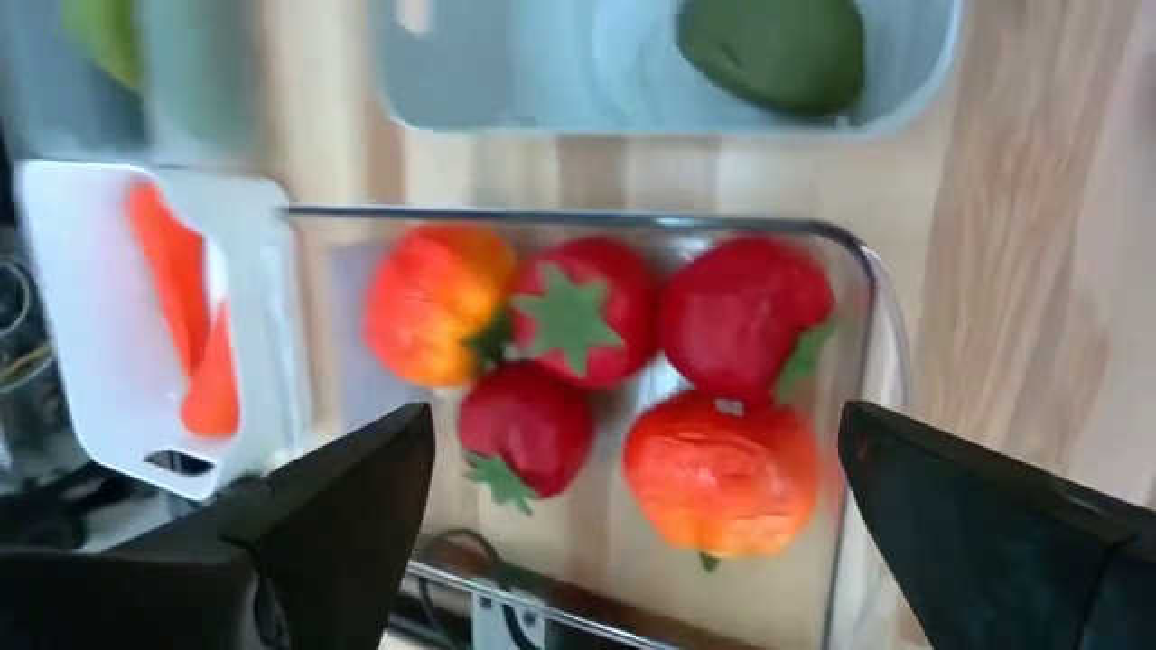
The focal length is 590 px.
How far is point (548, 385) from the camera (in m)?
0.275
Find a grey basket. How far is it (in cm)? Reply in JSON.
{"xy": [568, 65], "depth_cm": 27.2}
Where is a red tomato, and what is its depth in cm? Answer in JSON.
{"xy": [584, 286], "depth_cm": 23.0}
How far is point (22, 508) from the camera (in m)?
1.941
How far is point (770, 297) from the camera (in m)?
0.202
